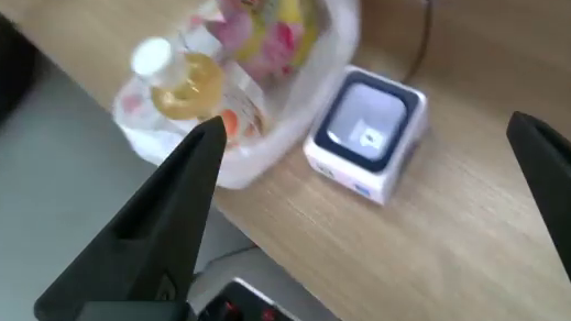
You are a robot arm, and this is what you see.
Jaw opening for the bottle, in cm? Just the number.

7.9

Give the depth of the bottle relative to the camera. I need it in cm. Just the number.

31.0

